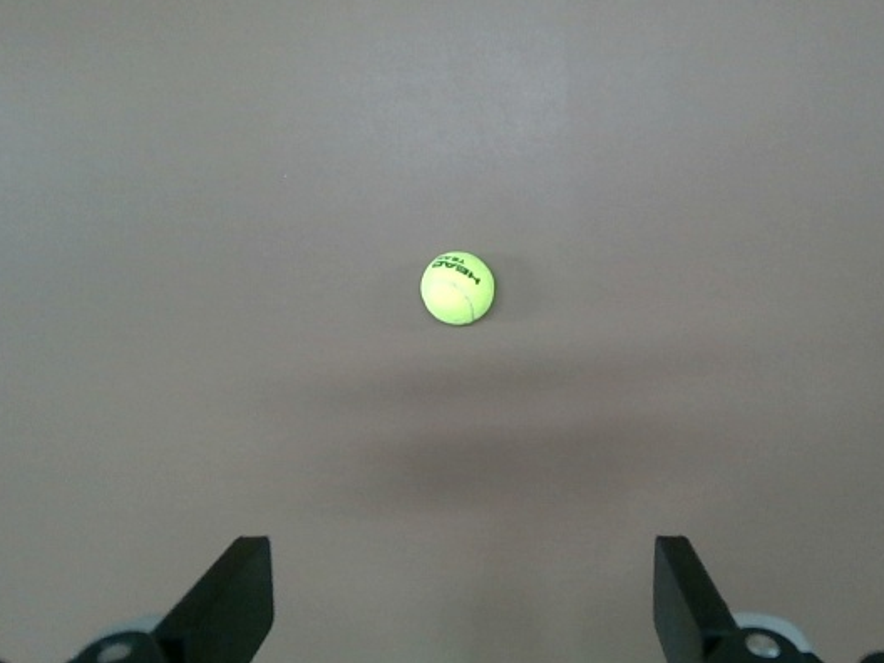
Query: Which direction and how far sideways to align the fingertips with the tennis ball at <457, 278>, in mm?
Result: For the tennis ball at <457, 278>: 32 mm to the left.
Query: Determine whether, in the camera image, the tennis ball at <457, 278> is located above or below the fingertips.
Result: The tennis ball at <457, 278> appears above the fingertips in the camera image.
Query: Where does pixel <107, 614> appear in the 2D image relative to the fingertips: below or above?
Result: In the 2D image, pixel <107, 614> is below the fingertips.
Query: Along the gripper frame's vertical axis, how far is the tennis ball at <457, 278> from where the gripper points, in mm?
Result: The TCP, moving up or down in the gripper's own frame to center on the tennis ball at <457, 278>, needs to go 47 mm up.
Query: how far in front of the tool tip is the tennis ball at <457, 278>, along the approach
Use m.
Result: Around 0.412 m to go.
